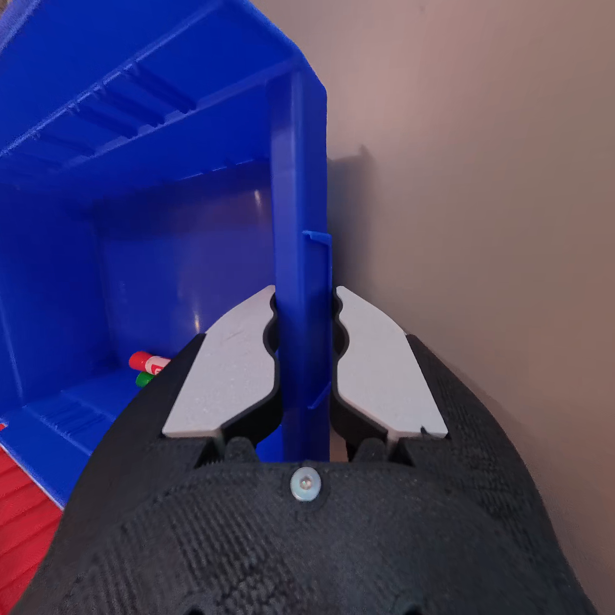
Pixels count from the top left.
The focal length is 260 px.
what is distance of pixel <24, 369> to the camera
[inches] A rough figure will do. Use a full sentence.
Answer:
Looking through the camera, pixel <24, 369> is about 9 inches away.
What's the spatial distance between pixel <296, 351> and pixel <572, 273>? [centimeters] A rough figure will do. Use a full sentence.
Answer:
Between pixel <296, 351> and pixel <572, 273>, the distance is 12 centimeters.
